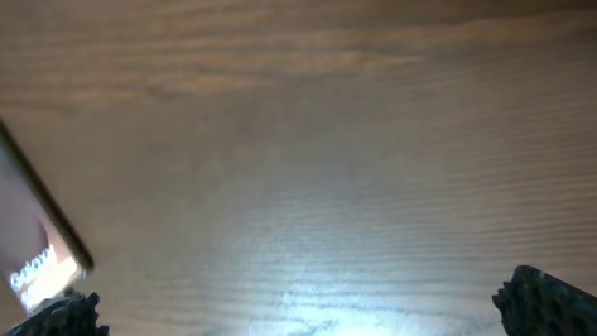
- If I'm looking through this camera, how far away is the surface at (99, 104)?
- ~12.8 in
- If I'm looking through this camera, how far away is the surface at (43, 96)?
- ~13.2 in
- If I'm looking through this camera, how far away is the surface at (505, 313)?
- ~3.4 in
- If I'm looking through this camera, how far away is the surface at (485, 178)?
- ~10.9 in
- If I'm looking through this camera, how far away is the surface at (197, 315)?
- ~12.6 in
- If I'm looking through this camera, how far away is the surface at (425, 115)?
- ~11.1 in
